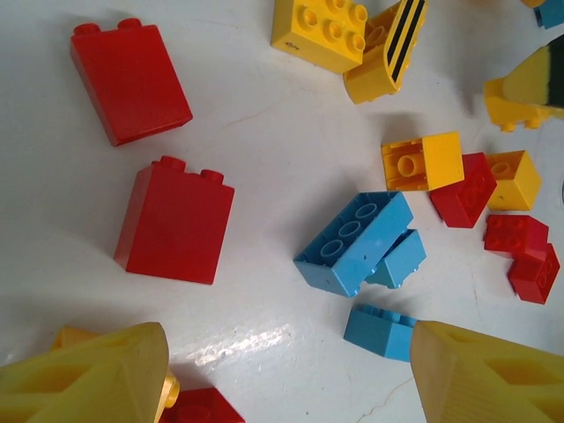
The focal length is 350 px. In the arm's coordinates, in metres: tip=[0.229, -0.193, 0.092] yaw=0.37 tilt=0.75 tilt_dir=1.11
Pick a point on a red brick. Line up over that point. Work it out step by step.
Red brick: at (204, 410)
Going straight down, the gripper lands at: (191, 292)
Gap right in the image ≈ -0.002 m
Gap up in the image ≈ -0.046 m
Image right, in the arm's axes = (cos(yaw), sin(yaw)) = (cos(0.37), sin(0.37)) = (0.932, 0.362)
Image up, in the arm's axes = (-sin(yaw), cos(yaw)) = (-0.362, 0.932)
Move = gap right · image right + gap up · image up = -0.002 · (0.932, 0.362) + (-0.046) · (-0.362, 0.932) = (0.015, -0.044) m
New position = tip + move = (0.229, -0.193) + (0.015, -0.044) = (0.244, -0.237) m
Distance to move = √(0.015² + (-0.044)²) = 0.046 m
Lined up already (within 0.02 m)? 0.046 ≥ 0.02, so no
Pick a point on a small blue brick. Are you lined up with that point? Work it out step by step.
Small blue brick: at (381, 330)
Going straight down, the gripper lands at: (191, 292)
Gap right in the image ≈ 0.096 m
Gap up in the image ≈ -0.029 m
Image right, in the arm's axes = (cos(yaw), sin(yaw)) = (cos(0.37), sin(0.37)) = (0.932, 0.362)
Image up, in the arm's axes = (-sin(yaw), cos(yaw)) = (-0.362, 0.932)
Move = gap right · image right + gap up · image up = 0.096 · (0.932, 0.362) + (-0.029) · (-0.362, 0.932) = (0.100, 0.008) m
New position = tip + move = (0.229, -0.193) + (0.100, 0.008) = (0.329, -0.185) m
Distance to move = √(0.100² + 0.008²) = 0.100 m
Lined up (within 0.02 m)? 0.100 ≥ 0.02, so no
